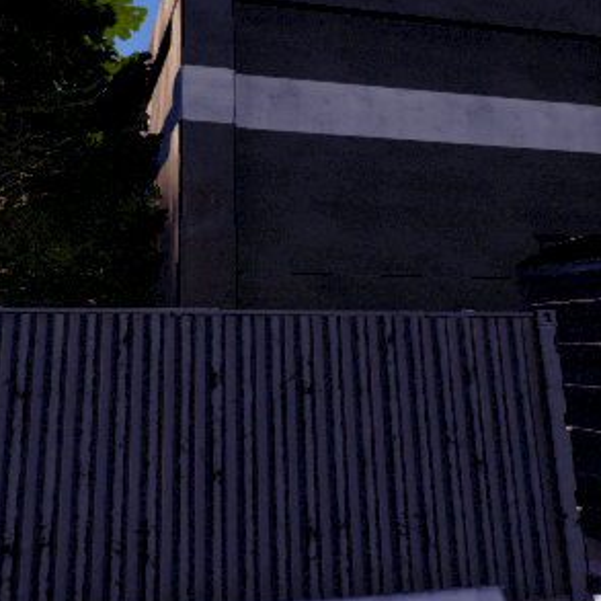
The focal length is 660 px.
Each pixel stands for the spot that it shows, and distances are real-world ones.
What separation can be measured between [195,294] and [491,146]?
6.52m

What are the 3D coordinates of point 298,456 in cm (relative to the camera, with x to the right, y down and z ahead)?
(-6, 132, 631)

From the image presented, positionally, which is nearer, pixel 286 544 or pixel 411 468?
pixel 286 544

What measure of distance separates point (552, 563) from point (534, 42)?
10.3 m

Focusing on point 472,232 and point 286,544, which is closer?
point 286,544

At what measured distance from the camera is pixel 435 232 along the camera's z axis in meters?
12.4

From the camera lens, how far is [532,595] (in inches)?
275

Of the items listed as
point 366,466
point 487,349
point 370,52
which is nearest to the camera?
point 366,466

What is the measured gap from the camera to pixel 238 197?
11118 mm

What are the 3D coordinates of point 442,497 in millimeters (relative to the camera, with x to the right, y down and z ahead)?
(1239, 1710, 6756)

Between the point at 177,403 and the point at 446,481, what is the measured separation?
262cm

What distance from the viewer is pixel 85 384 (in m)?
5.68

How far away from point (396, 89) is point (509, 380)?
23.2ft

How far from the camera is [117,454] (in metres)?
5.75

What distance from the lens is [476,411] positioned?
6909mm

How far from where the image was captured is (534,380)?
23.6ft

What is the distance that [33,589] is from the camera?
550cm

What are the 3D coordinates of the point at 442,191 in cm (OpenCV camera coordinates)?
(259, -208, 1249)

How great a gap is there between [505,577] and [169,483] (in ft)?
10.6

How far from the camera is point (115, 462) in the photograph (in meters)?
5.74

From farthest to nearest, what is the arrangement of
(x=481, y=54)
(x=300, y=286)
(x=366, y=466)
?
(x=481, y=54)
(x=300, y=286)
(x=366, y=466)

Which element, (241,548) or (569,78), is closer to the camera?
(241,548)

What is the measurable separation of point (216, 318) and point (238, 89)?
254 inches
